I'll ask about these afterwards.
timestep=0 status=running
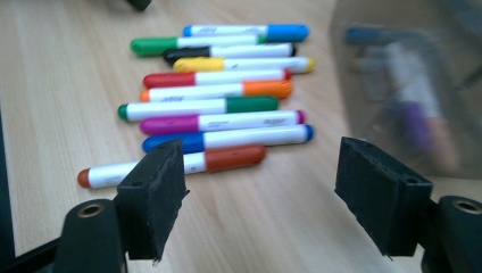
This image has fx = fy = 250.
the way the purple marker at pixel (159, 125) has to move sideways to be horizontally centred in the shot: right.
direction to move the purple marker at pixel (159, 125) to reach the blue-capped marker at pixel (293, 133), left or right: right
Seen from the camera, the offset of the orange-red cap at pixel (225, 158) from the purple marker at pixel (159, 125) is 52 mm to the right, 25 mm down and 9 mm back.
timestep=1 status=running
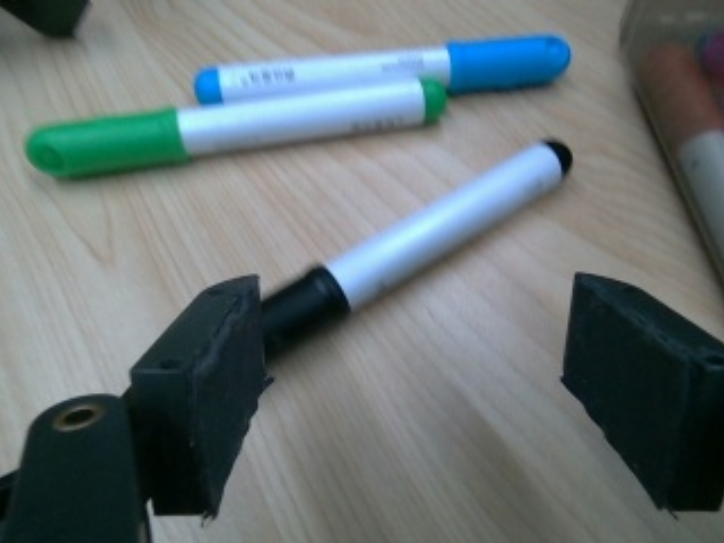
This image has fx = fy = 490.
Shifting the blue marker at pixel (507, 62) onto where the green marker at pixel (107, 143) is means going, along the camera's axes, 130 mm to the left, 35 mm down and 25 mm back.
